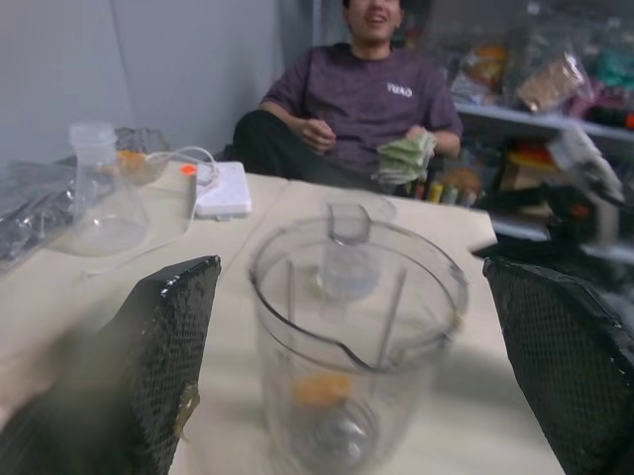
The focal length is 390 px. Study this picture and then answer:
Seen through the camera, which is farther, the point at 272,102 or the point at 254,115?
the point at 272,102

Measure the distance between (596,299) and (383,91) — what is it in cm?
114.3

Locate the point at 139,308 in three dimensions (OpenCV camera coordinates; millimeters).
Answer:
(-30, 12, 66)

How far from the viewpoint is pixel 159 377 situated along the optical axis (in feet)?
0.21

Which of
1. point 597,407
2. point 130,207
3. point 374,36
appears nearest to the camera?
point 597,407

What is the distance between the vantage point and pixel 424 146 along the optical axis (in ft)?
3.24

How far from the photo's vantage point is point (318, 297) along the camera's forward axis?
0.31 meters

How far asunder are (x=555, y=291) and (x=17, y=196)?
2.190 feet

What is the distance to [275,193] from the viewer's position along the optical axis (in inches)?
28.42

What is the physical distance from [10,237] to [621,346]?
2.064ft

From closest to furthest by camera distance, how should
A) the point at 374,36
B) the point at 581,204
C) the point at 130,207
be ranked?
the point at 581,204 → the point at 130,207 → the point at 374,36

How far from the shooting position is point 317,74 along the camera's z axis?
3.700ft

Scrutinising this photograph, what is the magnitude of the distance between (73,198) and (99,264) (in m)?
0.10

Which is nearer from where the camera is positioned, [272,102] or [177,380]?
[177,380]

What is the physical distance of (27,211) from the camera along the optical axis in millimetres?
521

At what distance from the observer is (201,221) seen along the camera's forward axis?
603mm

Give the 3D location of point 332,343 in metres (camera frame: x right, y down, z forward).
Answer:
(0.007, 0.047, 0.171)

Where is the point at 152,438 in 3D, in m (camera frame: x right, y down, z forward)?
(-0.027, 0.033, 0.063)

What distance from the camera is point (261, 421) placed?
32.8cm

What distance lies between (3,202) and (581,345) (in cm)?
67.9

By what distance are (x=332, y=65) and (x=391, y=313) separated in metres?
1.01

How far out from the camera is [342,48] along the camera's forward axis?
114.0cm

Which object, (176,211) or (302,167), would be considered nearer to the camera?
(176,211)
